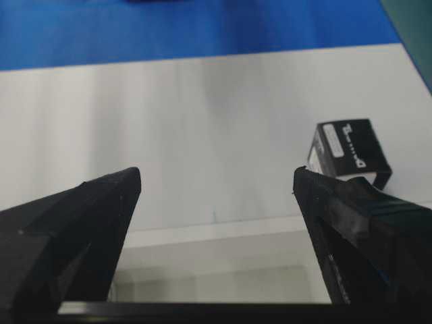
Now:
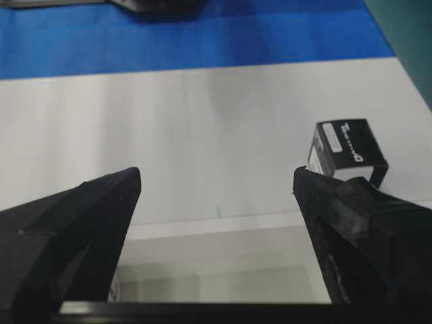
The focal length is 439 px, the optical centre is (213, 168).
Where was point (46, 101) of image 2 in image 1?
[34, 96]
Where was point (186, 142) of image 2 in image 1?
[182, 140]
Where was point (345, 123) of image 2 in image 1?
[348, 125]
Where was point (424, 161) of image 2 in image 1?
[426, 160]
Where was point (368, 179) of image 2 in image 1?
[370, 182]
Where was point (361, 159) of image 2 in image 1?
[363, 165]
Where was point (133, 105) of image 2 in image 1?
[126, 100]
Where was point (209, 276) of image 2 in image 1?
[206, 277]
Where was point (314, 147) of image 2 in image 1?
[314, 148]
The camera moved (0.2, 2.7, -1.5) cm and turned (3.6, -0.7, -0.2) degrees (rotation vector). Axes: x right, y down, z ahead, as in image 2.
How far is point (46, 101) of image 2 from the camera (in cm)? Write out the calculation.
In image 1: (34, 96)
Lens distortion: small
Without the rotation = (34, 96) rotated by (-3.6, 0.7, 0.2) degrees = (42, 124)
Disparity in y = 124 - 101 = 23 px
Pixels from centre = 124 - 168 = -44 px
Depth = (focal length * move down - pixels from centre * move ahead) / disparity = (439 * 2.7 - (-44) * (-1.5)) / 23 = (1185.3 - 66) / 23 = 1119.3 / 23 = 48.7 cm
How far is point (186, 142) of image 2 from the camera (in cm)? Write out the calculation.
In image 1: (182, 140)
Lens distortion: small
Without the rotation = (182, 140) rotated by (-3.6, 0.7, 0.2) degrees = (187, 168)
Disparity in y = 168 - 142 = 26 px
Pixels from centre = 168 - 168 = 0 px
Depth = (focal length * move down - pixels from centre * move ahead) / disparity = (439 * 2.7 - 0 * (-1.5)) / 26 = (1185.3 - 0) / 26 = 1185.3 / 26 = 45.6 cm
